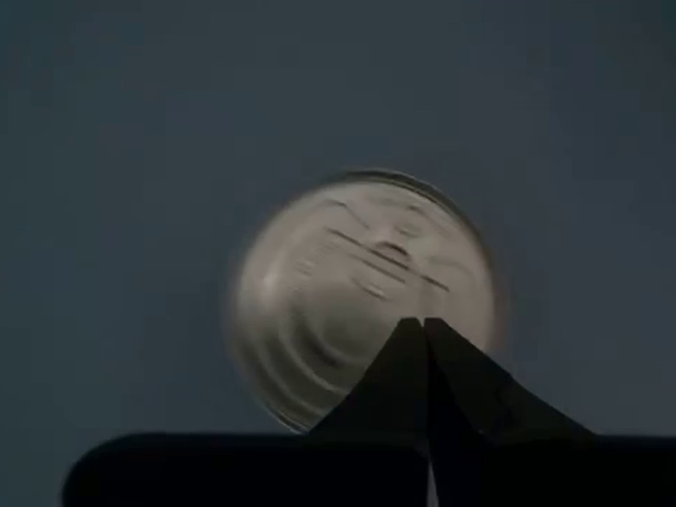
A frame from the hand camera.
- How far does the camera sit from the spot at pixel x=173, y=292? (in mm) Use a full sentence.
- The camera sees the spot at pixel x=173, y=292 at a depth of 169 mm.
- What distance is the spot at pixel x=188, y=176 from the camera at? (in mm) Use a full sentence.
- The distance between the lens and the spot at pixel x=188, y=176 is 176 mm.
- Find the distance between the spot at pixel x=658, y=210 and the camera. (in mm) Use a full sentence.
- The spot at pixel x=658, y=210 has a depth from the camera of 178 mm.
